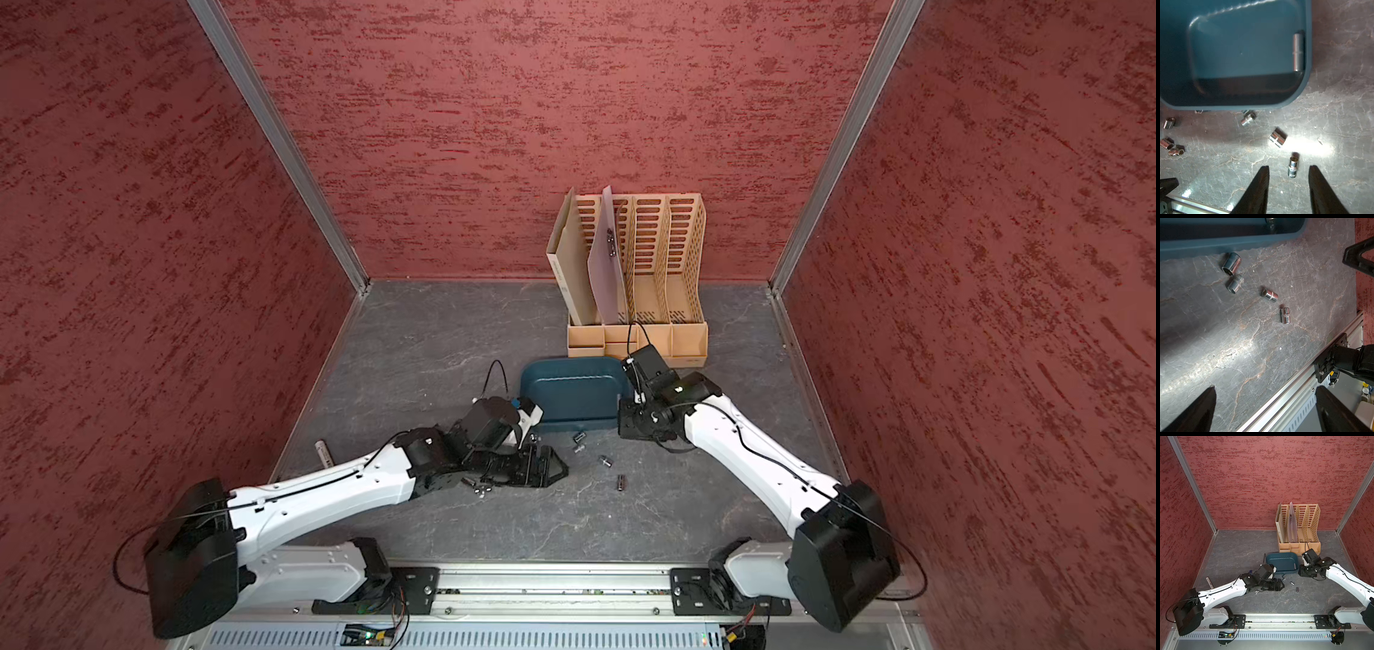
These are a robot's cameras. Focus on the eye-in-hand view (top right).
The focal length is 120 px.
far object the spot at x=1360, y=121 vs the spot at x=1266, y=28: The spot at x=1266, y=28
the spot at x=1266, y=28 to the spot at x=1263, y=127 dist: 6.2 inches
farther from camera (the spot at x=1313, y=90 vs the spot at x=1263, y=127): The spot at x=1263, y=127
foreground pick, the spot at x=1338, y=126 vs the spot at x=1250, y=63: The spot at x=1338, y=126
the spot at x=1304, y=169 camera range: 8.3 inches
